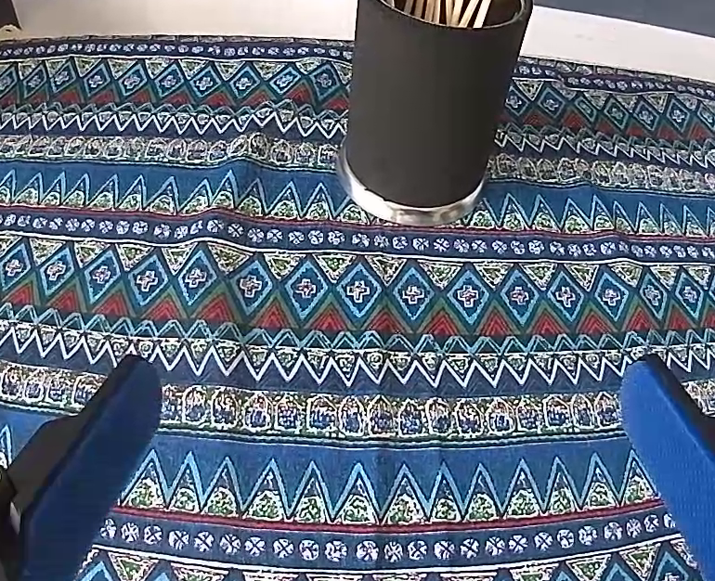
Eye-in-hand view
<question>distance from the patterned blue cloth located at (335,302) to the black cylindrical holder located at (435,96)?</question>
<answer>147mm or so.</answer>
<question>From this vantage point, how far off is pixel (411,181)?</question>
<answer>Estimated at 387mm.</answer>
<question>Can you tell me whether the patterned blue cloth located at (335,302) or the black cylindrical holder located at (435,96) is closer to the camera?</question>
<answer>The black cylindrical holder is the nearer one.</answer>
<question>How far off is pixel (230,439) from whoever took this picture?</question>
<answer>The depth is 322mm.</answer>
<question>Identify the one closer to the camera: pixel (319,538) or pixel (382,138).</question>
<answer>Pixel (319,538), it seems.</answer>
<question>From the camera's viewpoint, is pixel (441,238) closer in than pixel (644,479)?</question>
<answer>No.</answer>
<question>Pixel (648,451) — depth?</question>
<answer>I'd say 98mm.</answer>
